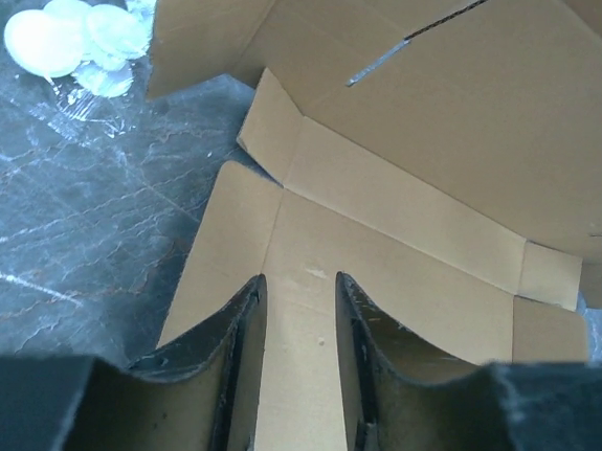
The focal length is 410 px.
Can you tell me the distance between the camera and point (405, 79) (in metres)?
0.24

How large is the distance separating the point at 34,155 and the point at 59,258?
0.196ft

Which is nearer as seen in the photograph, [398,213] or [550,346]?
[398,213]

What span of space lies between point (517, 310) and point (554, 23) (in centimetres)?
28.1

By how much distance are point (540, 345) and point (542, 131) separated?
21.7 cm

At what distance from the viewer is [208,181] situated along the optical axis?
271 millimetres

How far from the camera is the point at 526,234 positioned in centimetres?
38.8

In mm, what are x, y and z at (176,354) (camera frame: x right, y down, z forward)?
(-24, 25, 79)

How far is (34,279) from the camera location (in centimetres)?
21.1

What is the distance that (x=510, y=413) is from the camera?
3.0 cm

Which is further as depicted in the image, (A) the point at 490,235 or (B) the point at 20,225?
(A) the point at 490,235

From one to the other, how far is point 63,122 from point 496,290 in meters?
0.37

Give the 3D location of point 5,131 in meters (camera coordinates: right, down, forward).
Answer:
(-0.160, -0.051, 0.223)

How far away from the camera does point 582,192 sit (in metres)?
0.29

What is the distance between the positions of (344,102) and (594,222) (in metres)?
0.23

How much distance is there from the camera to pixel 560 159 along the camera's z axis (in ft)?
0.85

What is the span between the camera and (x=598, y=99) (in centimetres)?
20.5

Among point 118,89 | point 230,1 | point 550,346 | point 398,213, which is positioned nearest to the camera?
point 230,1

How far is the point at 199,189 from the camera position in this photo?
26.7cm

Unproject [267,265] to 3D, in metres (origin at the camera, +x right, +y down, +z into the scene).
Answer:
(-0.022, 0.027, 0.273)

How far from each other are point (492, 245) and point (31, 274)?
1.184 feet

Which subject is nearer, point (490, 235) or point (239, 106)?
point (239, 106)

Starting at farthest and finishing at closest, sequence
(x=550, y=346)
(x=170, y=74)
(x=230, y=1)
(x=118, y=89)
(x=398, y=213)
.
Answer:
1. (x=550, y=346)
2. (x=398, y=213)
3. (x=118, y=89)
4. (x=170, y=74)
5. (x=230, y=1)
